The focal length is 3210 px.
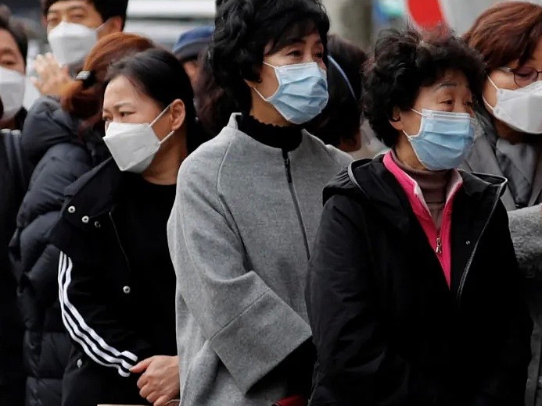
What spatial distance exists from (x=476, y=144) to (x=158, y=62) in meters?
1.13

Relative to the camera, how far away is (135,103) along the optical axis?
32.1 ft

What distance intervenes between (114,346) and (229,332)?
107cm

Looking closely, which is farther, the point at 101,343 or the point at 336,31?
the point at 336,31

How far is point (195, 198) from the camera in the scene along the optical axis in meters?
8.60

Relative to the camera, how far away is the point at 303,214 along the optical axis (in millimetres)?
8705

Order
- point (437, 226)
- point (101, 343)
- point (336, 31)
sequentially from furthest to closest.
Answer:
point (336, 31), point (101, 343), point (437, 226)

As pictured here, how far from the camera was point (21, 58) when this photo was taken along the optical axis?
14.0m

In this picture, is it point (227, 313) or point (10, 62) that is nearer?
point (227, 313)

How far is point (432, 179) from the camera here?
814 centimetres

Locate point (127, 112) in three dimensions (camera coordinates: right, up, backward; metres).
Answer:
(-0.44, 0.28, -9.76)

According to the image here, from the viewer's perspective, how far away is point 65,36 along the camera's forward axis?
13426 millimetres

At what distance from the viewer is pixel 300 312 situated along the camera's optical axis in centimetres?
858

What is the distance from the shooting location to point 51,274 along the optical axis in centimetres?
1050

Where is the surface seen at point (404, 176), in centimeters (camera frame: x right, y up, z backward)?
(33, 7, -802)

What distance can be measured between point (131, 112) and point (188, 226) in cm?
126

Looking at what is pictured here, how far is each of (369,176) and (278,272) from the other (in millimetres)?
729

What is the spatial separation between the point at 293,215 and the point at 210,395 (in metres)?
0.54

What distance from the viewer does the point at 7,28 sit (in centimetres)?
1400

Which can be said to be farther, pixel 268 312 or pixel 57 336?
pixel 57 336

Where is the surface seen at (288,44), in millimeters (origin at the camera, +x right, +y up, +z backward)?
(47, 436, -8796)

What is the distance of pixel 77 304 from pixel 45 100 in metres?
2.17

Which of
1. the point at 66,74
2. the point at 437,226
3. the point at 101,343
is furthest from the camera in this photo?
the point at 66,74
